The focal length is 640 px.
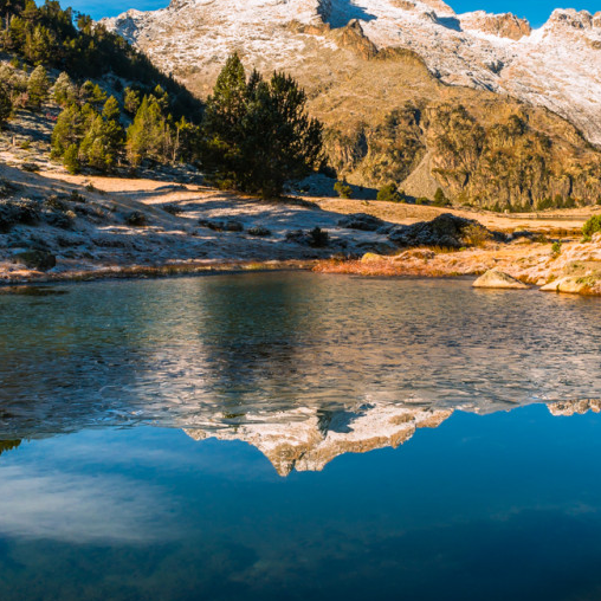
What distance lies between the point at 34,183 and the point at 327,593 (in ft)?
131

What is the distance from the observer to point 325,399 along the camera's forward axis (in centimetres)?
880

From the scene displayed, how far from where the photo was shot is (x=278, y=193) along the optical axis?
6457 centimetres

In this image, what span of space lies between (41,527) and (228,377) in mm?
5302

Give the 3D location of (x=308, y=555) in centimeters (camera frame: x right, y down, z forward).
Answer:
(5, 177, 449)

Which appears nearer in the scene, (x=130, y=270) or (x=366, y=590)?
(x=366, y=590)

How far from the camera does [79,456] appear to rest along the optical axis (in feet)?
21.9

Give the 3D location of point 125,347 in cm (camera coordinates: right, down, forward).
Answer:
(-349, 93, 1283)

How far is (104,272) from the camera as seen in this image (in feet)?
97.6

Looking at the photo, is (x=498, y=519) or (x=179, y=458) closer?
(x=498, y=519)

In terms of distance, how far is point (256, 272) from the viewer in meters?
34.6

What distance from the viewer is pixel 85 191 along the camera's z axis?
42019 millimetres

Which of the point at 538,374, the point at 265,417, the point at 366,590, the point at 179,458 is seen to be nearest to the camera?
the point at 366,590

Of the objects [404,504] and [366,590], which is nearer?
[366,590]

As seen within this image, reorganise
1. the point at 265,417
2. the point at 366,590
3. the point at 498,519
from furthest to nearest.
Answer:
the point at 265,417
the point at 498,519
the point at 366,590

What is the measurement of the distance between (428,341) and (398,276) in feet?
65.9

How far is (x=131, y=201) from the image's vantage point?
4580 centimetres

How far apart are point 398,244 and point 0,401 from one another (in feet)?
134

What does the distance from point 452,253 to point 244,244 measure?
14.0 meters

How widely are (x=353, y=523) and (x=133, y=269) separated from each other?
2862cm

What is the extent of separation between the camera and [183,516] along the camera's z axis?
5.16 metres

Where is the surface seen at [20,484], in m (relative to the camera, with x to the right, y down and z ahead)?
(-2.55, 1.67, 5.88)

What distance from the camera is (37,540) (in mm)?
4798
